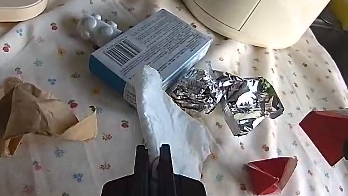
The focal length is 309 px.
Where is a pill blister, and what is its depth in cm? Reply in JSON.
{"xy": [98, 28], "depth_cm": 28.7}
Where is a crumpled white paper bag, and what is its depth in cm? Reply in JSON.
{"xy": [168, 124], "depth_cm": 14.3}
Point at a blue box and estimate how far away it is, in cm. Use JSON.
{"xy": [150, 49], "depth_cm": 27.7}
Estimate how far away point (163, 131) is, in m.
0.135
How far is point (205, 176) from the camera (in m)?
0.249
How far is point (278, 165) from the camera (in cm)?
25.5
